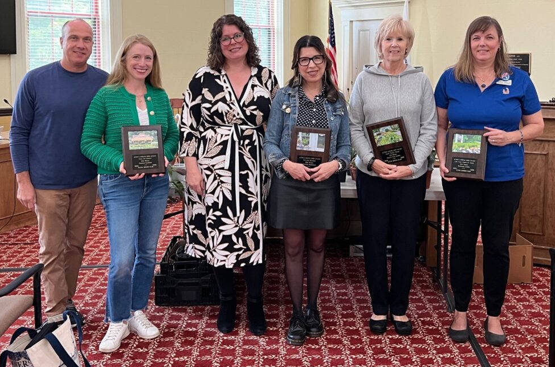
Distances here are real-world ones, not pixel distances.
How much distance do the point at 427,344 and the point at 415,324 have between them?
0.91ft

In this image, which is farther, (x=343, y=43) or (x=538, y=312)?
(x=343, y=43)

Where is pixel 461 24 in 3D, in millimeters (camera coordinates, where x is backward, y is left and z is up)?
(-7926, -2447, 2115)

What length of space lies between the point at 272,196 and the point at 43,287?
1890mm

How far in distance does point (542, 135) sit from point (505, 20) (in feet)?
12.3

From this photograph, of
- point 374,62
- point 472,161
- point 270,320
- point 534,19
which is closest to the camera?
point 472,161

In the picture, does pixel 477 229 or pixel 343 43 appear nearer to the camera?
pixel 477 229

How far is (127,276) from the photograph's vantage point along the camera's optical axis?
9.71 feet

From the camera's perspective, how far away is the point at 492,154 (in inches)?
112

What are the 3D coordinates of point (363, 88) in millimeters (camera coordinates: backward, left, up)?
(-3000, -434, 477)

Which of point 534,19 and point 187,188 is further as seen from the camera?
point 534,19

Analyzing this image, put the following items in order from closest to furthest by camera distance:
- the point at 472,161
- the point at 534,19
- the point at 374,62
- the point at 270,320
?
the point at 472,161
the point at 270,320
the point at 534,19
the point at 374,62

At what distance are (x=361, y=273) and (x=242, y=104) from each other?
1.87 metres

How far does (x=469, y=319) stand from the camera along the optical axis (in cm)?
338

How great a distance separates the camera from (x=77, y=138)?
9.65 ft

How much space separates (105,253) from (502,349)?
10.5 feet

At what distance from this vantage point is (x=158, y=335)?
3173 mm

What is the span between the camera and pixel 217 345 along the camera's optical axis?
9.99 feet

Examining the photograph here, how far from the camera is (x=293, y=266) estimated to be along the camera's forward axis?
3084 millimetres

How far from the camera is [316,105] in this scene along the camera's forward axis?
2.94m

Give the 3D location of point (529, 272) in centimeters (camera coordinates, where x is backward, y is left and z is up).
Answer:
(-402, -169, -60)

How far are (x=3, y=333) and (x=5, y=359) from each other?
95 mm

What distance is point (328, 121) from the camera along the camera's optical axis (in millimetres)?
2938
